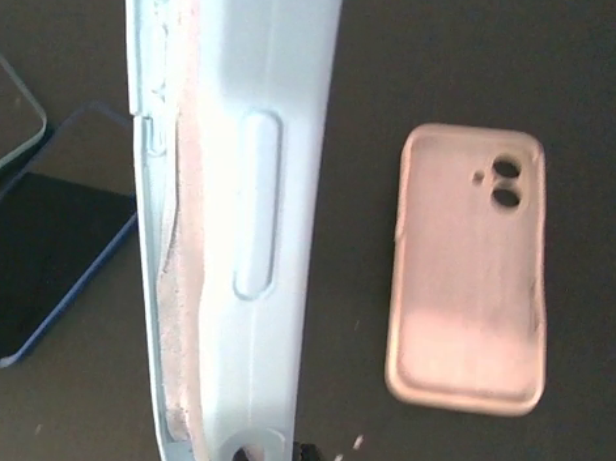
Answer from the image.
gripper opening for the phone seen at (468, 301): 7.7 centimeters
